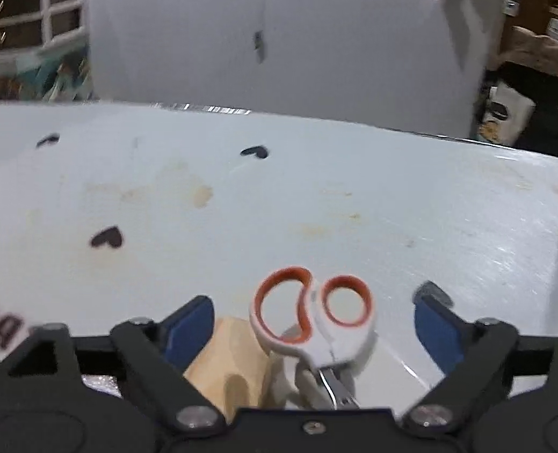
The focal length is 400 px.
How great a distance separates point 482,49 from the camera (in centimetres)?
82.7

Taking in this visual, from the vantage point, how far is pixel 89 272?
10.03 inches

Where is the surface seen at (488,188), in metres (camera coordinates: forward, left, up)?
(0.345, -0.200, 0.035)

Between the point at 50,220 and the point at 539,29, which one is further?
the point at 539,29

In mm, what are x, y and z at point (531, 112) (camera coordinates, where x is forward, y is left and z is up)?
(777, -590, 265)

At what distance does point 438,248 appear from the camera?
278 mm

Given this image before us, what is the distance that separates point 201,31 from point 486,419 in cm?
109.0

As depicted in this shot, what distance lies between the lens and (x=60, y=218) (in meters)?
0.302

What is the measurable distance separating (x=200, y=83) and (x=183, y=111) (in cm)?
63.4

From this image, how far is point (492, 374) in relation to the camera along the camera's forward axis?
6.5cm

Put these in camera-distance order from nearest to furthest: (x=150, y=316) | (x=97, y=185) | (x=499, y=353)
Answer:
(x=499, y=353), (x=150, y=316), (x=97, y=185)

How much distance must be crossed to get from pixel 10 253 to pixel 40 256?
1.28 inches

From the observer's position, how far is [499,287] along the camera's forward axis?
0.801 ft

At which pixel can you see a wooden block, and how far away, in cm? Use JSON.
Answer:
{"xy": [229, 362], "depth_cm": 17.8}

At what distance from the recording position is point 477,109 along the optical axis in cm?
91.7

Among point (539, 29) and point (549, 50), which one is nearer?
point (549, 50)

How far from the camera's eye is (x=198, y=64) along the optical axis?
3.328 feet

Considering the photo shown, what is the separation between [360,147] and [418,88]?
2.122 feet
